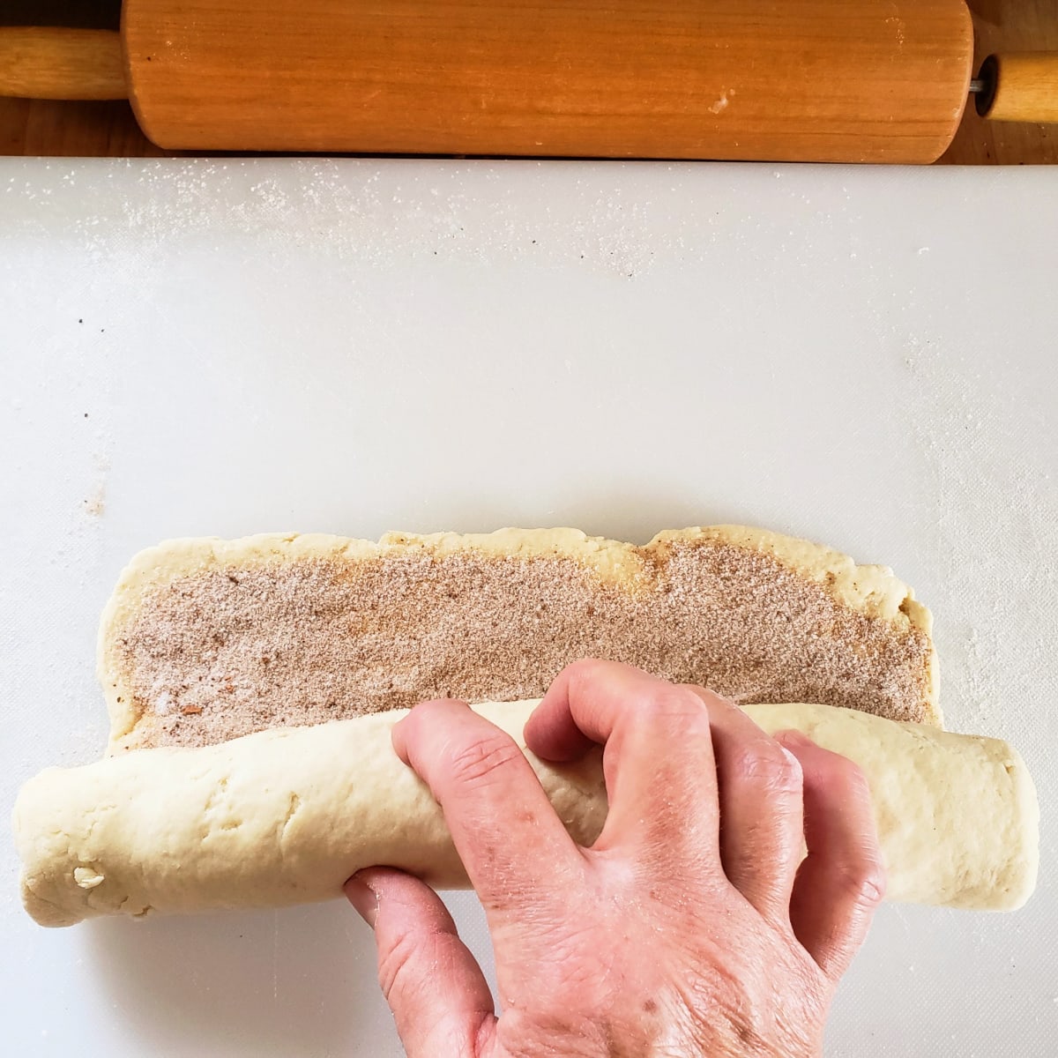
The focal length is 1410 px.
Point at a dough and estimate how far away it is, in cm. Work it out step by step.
Pixel: (391, 820)
Edges: (21, 827), (1028, 798)
Size in the image = sqrt((1028 - 21)^2 + (827 - 798)^2) = 1007 px
Real size ≈ 29.5 cm
Depth = focal length * real size / size in the image = 1410 * 29.5 / 1007 = 41.3 cm
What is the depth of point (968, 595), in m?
0.498
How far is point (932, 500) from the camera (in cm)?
50.4
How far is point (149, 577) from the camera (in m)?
0.458
